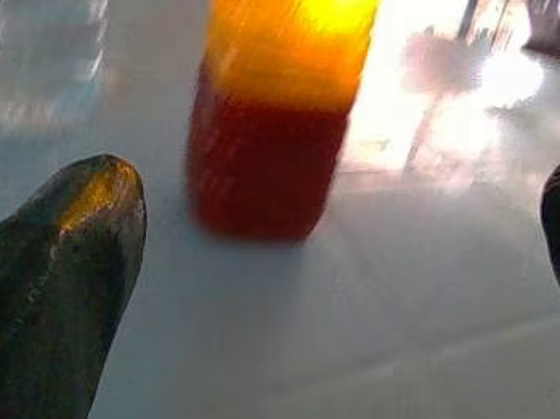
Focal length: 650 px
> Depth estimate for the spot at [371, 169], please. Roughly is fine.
0.34 metres
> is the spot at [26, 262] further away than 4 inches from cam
No
